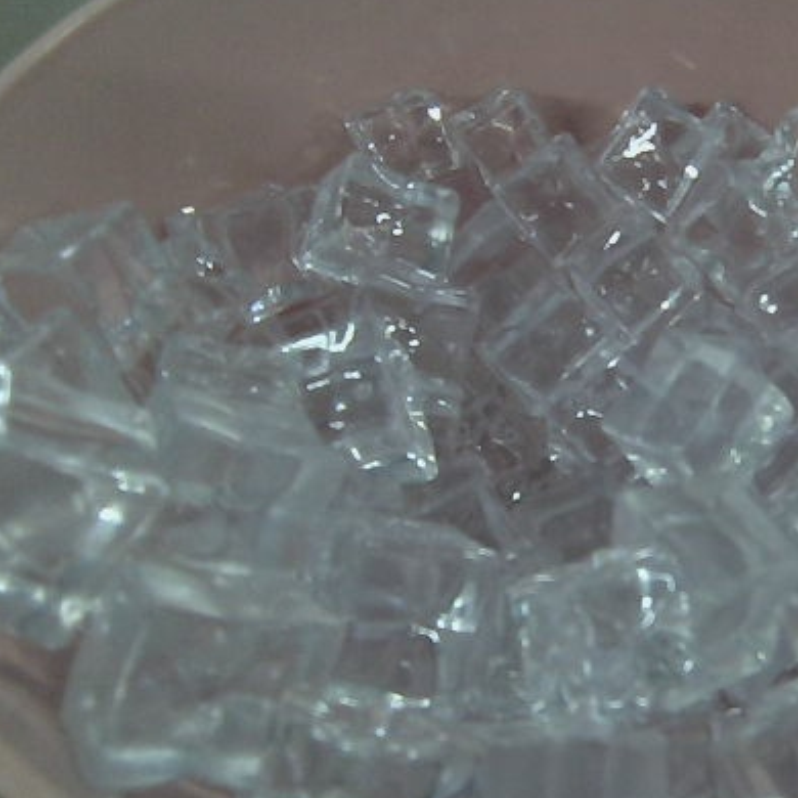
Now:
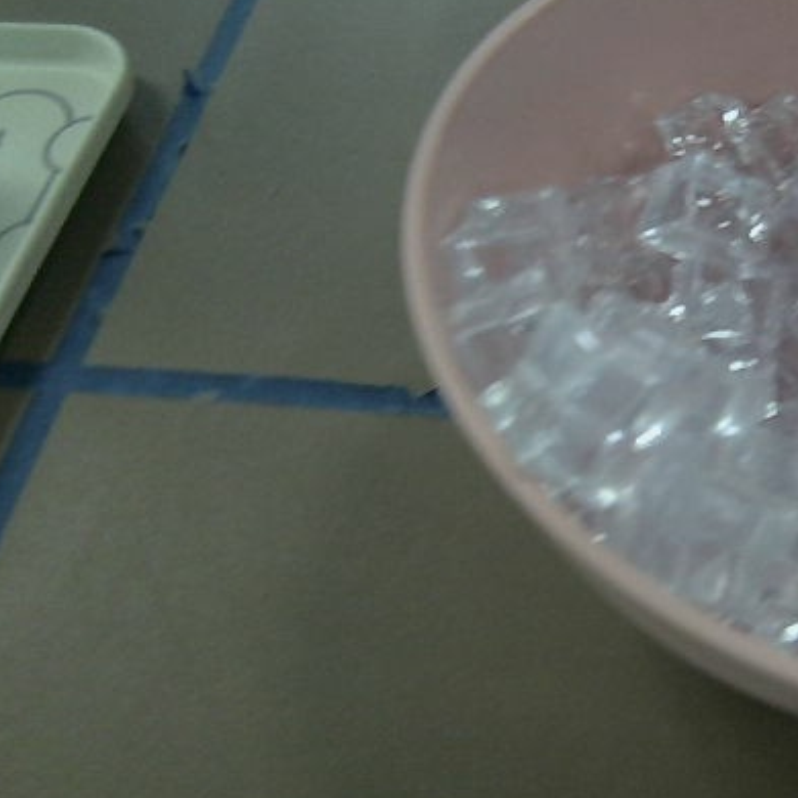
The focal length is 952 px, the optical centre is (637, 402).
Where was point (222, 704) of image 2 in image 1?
out of view
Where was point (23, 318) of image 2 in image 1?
out of view
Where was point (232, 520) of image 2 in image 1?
out of view
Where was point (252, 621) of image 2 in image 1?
out of view
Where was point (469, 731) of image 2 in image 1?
out of view
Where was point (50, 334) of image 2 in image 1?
out of view
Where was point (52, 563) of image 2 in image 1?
out of view
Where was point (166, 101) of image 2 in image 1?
out of view
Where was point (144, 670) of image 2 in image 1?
out of view
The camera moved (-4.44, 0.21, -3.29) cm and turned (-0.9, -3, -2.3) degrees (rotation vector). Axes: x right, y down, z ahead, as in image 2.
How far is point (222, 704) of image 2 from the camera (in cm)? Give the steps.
In image 1: out of view, so can't triangulate
Depth by eye: about 22.1 cm
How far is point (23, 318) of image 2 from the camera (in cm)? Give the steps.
In image 1: out of view, so can't triangulate
Depth by eye: about 28.6 cm
